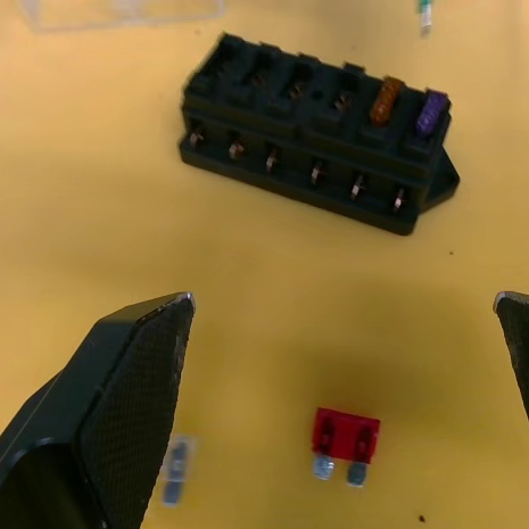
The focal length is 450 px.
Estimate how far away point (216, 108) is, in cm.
15.3
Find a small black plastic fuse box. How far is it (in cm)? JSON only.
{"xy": [277, 120], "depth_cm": 15.0}
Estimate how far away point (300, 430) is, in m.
0.129
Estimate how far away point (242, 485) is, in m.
0.122
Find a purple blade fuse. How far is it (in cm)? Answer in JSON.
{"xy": [436, 102], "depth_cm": 14.4}
